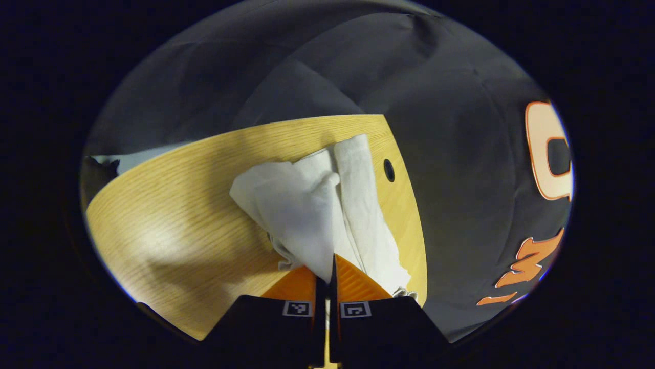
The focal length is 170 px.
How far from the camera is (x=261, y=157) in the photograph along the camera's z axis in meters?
0.17

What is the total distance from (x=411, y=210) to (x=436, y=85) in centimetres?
42.0

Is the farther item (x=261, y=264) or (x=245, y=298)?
(x=261, y=264)

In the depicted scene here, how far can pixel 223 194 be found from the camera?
13.2 centimetres

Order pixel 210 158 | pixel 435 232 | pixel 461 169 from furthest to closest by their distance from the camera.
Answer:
pixel 435 232
pixel 461 169
pixel 210 158

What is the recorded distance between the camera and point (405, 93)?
334 millimetres

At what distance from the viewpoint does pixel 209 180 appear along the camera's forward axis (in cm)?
12.5

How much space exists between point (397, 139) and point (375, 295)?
51.0cm

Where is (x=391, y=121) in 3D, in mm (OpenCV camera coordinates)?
(203, -236, 448)

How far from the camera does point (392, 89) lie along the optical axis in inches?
13.25

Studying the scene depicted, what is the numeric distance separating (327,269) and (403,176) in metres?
0.44

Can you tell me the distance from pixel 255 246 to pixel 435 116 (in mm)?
505

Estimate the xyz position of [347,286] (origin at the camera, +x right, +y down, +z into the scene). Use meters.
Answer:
(0.013, 0.073, 0.088)

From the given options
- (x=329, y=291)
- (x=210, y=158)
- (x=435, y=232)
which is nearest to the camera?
(x=329, y=291)

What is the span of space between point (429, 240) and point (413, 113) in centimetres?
54.1

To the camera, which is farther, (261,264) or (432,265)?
(432,265)

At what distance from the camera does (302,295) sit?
7.6 centimetres

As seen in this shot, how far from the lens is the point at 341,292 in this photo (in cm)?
8.1

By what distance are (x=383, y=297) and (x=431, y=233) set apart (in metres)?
0.61

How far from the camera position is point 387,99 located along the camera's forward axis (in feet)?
1.22

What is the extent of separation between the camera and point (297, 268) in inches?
4.37

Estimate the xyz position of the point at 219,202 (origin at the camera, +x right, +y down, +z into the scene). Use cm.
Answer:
(-9.8, 1.6, 12.7)
